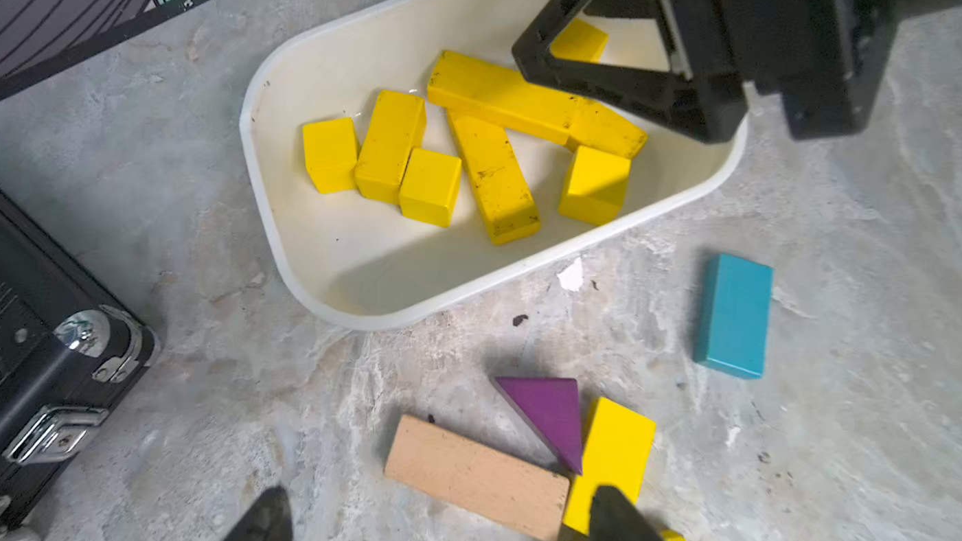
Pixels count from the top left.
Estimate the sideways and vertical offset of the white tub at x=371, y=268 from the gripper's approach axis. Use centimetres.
In the gripper's own frame, pointing the fingers straight at the white tub at x=371, y=268 calls for a shift of 4.0 centimetres to the left and 5.2 centimetres down.

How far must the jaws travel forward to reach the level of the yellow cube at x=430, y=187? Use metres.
Looking down the gripper's axis, the fingertips are behind the yellow cube at x=430, y=187 by 0.183 metres.

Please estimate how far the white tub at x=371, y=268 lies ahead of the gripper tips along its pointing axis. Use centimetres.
Ignoring sideways offset, the white tub at x=371, y=268 is ahead of the fingertips along the gripper's axis by 17.9 centimetres.

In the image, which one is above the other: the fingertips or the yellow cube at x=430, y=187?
In the image, the yellow cube at x=430, y=187 is above the fingertips.

